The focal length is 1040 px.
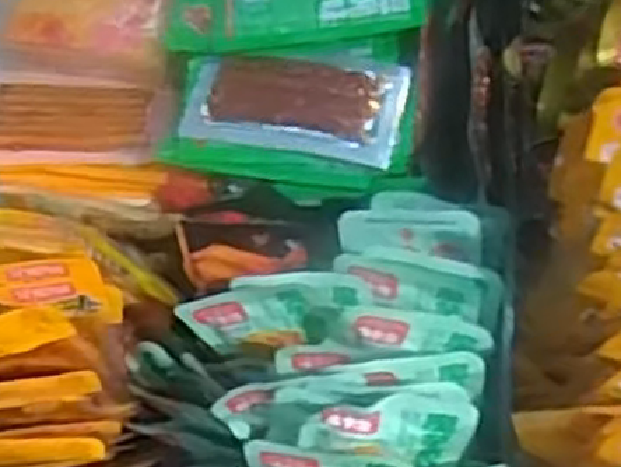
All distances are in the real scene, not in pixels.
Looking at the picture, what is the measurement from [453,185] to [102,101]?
0.20 meters

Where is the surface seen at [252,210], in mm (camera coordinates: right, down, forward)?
(-31, -12, 547)

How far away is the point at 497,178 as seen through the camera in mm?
544

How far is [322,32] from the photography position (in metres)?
0.56

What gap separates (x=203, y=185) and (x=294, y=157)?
0.219 feet

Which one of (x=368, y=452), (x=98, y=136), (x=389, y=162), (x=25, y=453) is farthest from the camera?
(x=98, y=136)

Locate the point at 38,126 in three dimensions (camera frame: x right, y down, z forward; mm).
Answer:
(-154, -61, 588)

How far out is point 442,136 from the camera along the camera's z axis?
0.58 metres

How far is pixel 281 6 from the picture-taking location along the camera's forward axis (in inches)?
22.24

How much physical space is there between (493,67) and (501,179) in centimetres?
6.4

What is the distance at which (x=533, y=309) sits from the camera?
502mm

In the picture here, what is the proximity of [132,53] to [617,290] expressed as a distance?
31.3 centimetres

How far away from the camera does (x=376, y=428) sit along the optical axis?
1.367 ft

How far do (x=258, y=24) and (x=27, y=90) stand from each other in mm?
142

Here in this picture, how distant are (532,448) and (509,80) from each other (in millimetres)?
217

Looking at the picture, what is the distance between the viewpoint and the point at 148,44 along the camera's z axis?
594 mm

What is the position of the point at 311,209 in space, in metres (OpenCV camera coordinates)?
(0.000, -0.013, 0.555)

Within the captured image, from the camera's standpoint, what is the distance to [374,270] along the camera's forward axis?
48.4 centimetres

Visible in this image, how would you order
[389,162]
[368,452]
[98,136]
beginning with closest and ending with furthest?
1. [368,452]
2. [389,162]
3. [98,136]

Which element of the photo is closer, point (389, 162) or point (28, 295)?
point (28, 295)

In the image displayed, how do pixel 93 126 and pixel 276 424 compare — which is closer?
pixel 276 424

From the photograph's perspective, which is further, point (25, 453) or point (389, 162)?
point (389, 162)

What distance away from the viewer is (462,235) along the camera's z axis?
0.51 m
